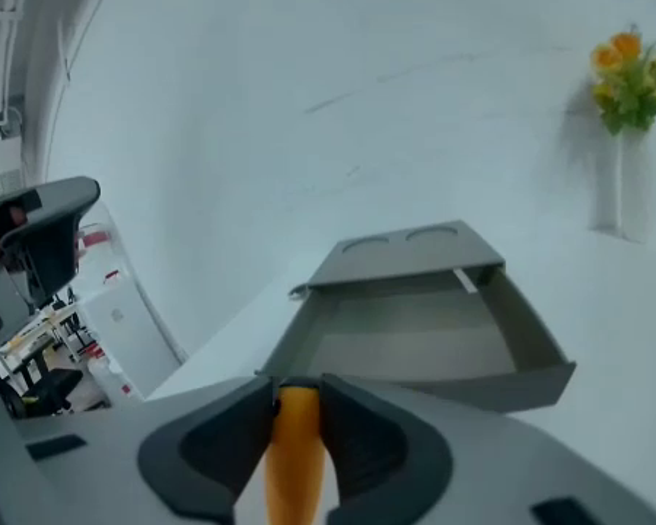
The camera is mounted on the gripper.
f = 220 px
- In terms of distance to the camera, which is greater: pixel (293,145) or the grey container at pixel (413,321)? It may not be in the frame, in which case answer "not visible".
- Pixel (293,145) is further away.
- Camera-to-pixel (244,245) range? Answer in mm.
- 538 millimeters from the camera.
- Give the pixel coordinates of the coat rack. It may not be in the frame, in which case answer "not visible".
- not visible
